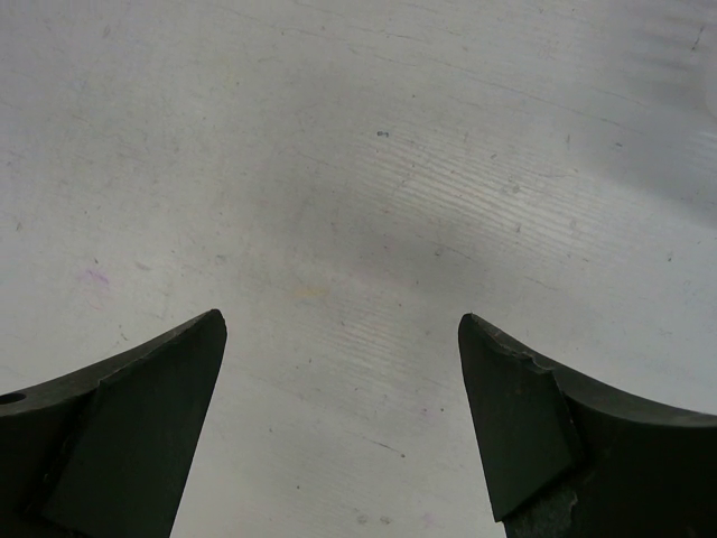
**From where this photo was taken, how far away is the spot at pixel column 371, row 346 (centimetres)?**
Depth: 27.6 centimetres.

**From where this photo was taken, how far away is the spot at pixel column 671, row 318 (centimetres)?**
Depth: 24.1 centimetres.

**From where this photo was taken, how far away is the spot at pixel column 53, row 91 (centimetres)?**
Depth: 29.6 centimetres.

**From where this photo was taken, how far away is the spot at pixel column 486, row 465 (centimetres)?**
Depth: 12.0 centimetres.

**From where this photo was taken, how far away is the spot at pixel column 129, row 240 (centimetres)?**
Depth: 29.9 centimetres.

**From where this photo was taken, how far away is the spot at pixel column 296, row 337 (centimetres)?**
Depth: 28.5 centimetres.

